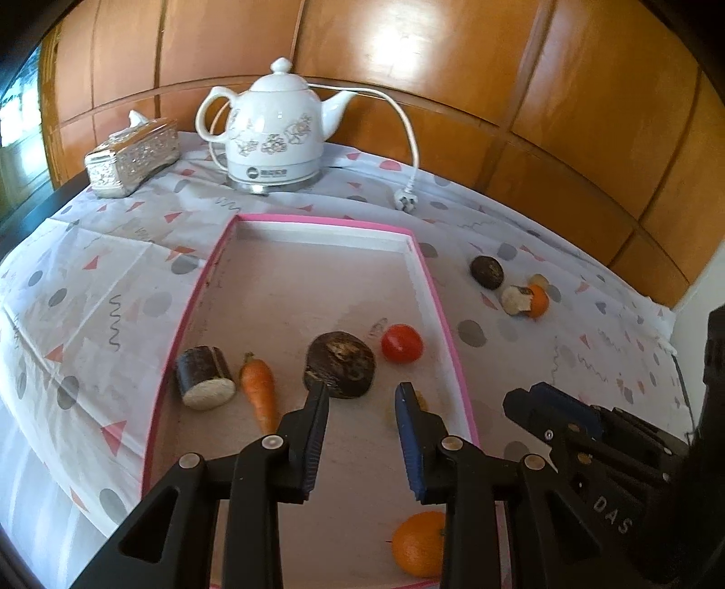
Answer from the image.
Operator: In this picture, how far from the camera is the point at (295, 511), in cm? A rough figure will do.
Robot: 13
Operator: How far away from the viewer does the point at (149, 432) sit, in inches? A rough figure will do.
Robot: 4
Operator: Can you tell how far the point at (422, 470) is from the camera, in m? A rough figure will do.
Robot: 0.07
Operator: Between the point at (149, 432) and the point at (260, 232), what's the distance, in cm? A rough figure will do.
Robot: 21
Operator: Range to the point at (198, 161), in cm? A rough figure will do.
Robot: 39
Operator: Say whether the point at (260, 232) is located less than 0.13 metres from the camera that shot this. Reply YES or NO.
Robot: NO
